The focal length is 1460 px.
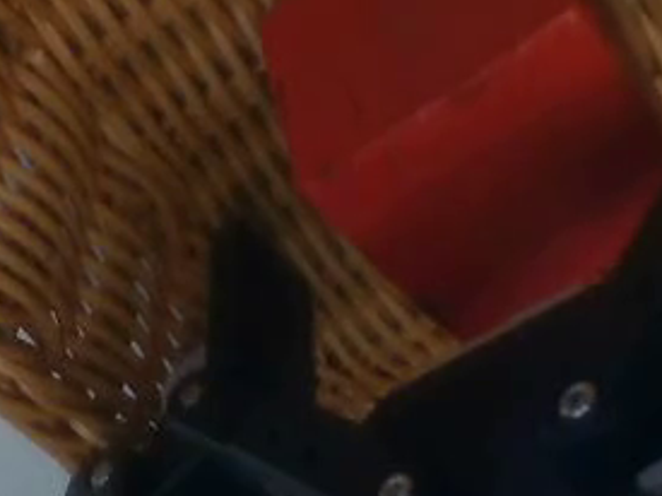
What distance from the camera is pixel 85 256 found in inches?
10.35

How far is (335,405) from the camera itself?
327 millimetres

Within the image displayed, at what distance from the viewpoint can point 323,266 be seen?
303 mm

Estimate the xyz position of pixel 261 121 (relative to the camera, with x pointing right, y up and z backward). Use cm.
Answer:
(-1.3, 2.4, -27.7)

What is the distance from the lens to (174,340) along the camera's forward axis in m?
0.279

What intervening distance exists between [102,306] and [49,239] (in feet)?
0.056

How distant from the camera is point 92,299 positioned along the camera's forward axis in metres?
0.262

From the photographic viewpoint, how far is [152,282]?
10.95 inches

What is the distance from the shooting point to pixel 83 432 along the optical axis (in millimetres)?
256

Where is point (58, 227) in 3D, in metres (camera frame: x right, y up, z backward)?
(-0.048, 0.004, -0.257)

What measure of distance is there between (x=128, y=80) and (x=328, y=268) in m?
0.062

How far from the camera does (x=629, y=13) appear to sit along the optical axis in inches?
10.80
